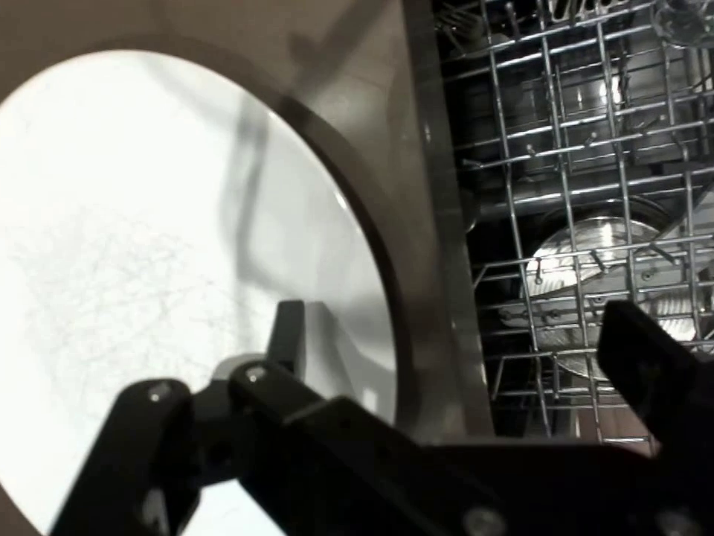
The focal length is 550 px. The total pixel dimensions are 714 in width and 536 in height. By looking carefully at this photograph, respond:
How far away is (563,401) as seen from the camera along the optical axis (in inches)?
18.58

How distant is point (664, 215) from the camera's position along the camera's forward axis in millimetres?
432

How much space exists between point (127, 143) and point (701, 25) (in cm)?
30.2

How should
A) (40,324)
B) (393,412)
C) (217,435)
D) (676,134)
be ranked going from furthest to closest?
(676,134), (40,324), (393,412), (217,435)

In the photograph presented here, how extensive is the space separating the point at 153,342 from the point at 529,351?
36.1cm

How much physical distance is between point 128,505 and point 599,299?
0.444 meters

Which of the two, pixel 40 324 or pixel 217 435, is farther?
pixel 40 324

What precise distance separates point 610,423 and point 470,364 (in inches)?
13.64

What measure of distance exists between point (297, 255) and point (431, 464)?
9.4 centimetres

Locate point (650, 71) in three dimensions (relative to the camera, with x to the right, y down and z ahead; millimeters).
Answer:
(221, -148, 413)

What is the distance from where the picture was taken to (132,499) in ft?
0.263

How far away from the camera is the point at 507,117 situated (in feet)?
1.495

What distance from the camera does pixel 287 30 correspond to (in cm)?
16.9

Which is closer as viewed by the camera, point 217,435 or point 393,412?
point 217,435

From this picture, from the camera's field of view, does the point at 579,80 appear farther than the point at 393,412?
Yes

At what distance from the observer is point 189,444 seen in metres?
0.108

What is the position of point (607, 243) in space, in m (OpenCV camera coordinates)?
(0.202, -0.019, 0.441)

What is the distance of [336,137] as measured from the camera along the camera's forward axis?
6.61 inches

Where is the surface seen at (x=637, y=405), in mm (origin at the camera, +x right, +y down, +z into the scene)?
(72, 35, 140)

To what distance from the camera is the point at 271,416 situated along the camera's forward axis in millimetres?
100

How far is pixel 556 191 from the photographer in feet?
1.389

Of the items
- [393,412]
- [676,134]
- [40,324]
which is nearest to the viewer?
[393,412]

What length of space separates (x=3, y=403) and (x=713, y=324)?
18.87 inches
